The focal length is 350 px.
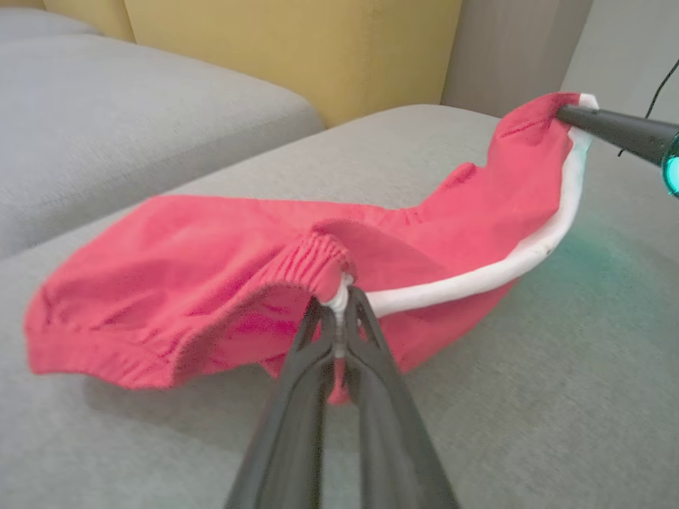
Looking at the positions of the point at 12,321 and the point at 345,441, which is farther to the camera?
the point at 12,321

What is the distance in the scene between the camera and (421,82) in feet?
2.470

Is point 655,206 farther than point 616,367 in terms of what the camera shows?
Yes

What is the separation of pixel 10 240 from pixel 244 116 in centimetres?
36.6

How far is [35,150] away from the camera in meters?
0.444

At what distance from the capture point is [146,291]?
0.585 ft

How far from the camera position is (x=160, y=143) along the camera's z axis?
49.2 cm

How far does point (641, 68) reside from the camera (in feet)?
2.553

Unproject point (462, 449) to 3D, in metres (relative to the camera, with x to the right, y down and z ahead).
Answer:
(0.059, 0.094, 0.161)

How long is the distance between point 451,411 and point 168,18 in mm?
1282

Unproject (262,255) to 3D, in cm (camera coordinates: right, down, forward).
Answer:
(-4.1, 0.1, 18.6)

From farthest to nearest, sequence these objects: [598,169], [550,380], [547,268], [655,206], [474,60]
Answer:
[474,60] → [598,169] → [655,206] → [547,268] → [550,380]

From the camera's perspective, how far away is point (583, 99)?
0.246 m

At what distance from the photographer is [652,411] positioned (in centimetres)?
18.9

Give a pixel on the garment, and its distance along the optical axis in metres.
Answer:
(224, 283), 0.176 metres

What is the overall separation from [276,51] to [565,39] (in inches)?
25.12

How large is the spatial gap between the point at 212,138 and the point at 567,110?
0.464 m

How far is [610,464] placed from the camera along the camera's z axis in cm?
16.3
